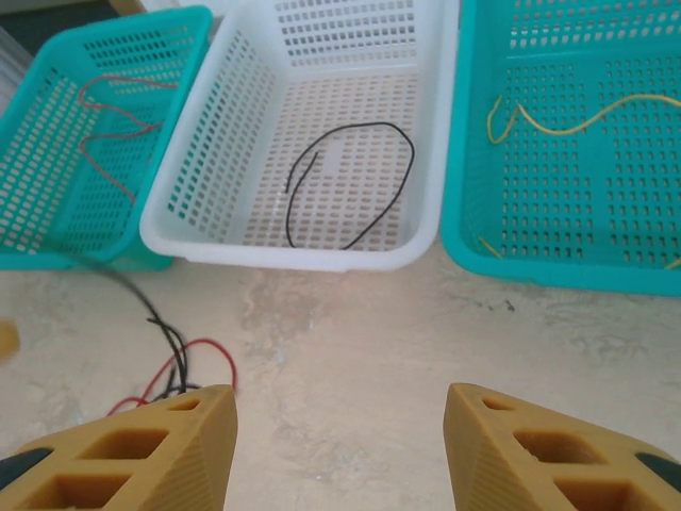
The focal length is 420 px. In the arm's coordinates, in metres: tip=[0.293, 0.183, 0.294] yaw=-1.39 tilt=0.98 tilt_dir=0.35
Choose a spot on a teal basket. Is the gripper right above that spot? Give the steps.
Teal basket: at (578, 210)
Spot straight below the gripper: (430, 456)
Offset right in the picture: about 0.156 m
Offset up in the picture: about 0.204 m
Picture right, in the arm's axes = (cos(yaw), sin(yaw)) = (cos(-1.39), sin(-1.39)) = (0.180, -0.984)
Picture up, in the arm's axes = (-sin(yaw), cos(yaw)) = (0.984, 0.180)
Move = offset right * picture right + offset up * picture up = 0.156 * (0.180, -0.984) + 0.204 * (0.984, 0.180) = (0.229, -0.117) m
New position = tip + move = (0.293, 0.183) + (0.229, -0.117) = (0.522, 0.066) m
Length of the move = sqrt(0.229^2 + (-0.117)^2) = 0.257 m
Lined up (within 0.02 m)? 0.257 >= 0.02, so no
